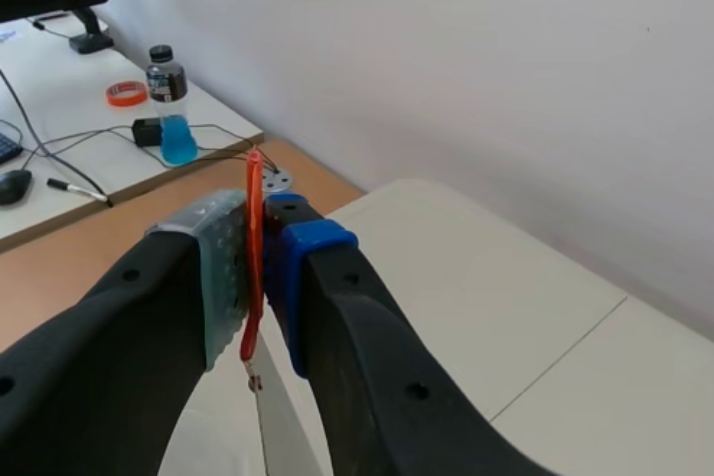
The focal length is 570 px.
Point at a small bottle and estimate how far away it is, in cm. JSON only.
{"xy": [168, 87], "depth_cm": 99.7}
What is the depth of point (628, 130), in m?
0.619
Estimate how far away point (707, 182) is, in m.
0.578
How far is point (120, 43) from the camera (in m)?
1.662
